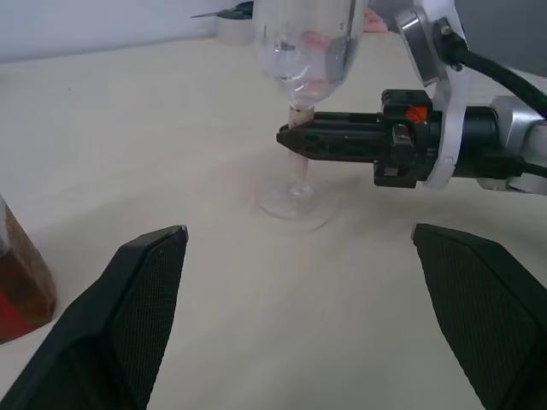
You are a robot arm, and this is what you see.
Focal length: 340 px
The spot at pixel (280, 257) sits 25.1 cm from the camera.
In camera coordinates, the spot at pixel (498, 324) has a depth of 6.6 cm.
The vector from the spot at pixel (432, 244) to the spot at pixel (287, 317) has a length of 13.8 cm.
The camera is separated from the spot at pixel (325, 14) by 17.4 cm.
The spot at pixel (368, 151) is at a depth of 22.1 cm.
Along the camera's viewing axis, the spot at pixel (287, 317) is 21.3 cm out.
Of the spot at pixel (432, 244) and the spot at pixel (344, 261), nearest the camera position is the spot at pixel (432, 244).
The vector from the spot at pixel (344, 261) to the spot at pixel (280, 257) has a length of 4.7 cm.
